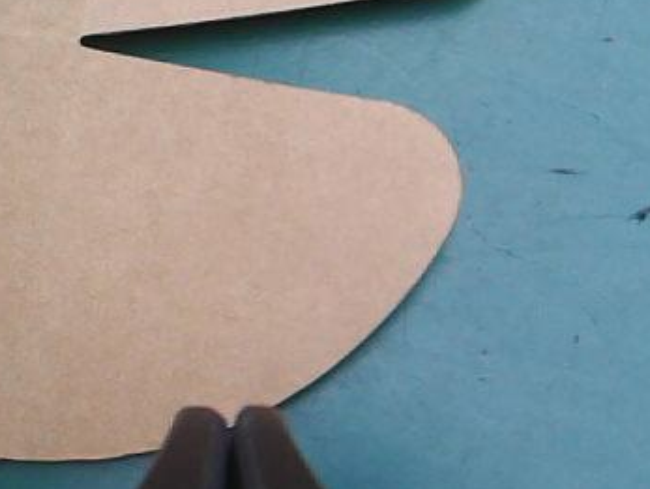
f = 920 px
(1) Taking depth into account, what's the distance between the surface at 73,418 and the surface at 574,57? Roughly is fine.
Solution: 14 centimeters
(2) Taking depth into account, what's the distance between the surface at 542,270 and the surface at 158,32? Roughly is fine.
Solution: 11 centimeters
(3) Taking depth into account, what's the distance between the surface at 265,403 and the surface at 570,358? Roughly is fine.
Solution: 7 centimeters
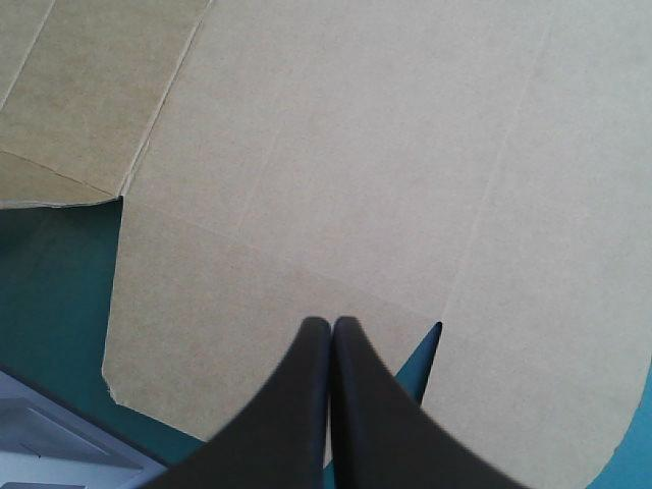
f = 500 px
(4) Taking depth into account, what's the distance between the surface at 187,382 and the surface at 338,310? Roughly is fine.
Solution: 9 centimeters
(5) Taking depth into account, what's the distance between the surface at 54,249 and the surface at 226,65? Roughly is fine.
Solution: 14 centimeters
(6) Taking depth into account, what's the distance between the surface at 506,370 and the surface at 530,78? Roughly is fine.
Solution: 16 centimeters
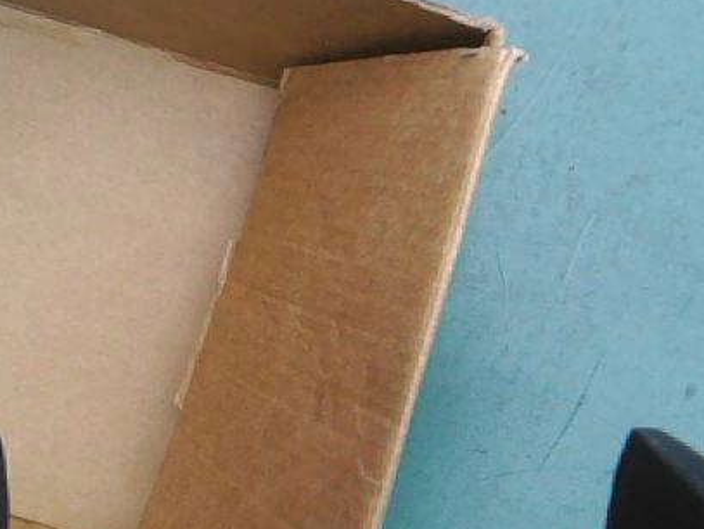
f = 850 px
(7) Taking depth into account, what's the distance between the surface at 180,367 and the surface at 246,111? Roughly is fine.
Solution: 9 centimeters
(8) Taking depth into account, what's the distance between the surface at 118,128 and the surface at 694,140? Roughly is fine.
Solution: 20 centimeters
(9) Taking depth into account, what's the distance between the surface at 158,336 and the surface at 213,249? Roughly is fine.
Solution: 3 centimeters
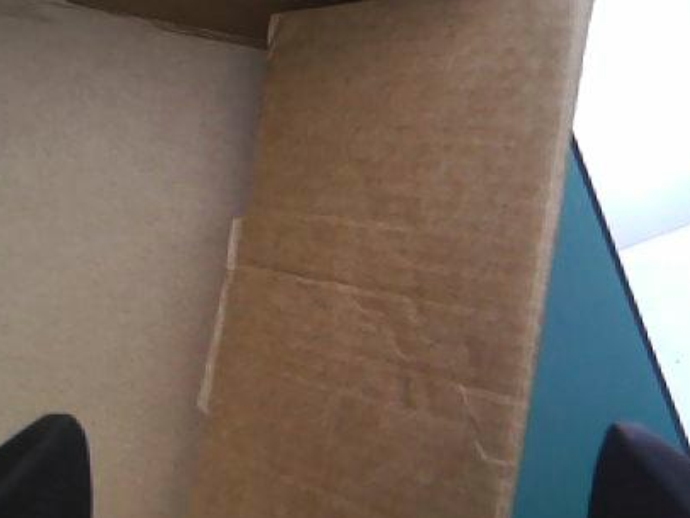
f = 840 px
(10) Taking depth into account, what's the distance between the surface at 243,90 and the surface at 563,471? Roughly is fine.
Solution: 17 centimeters
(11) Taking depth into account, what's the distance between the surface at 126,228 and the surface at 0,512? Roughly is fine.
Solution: 19 centimeters
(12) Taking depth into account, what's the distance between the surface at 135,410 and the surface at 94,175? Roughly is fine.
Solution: 8 centimeters
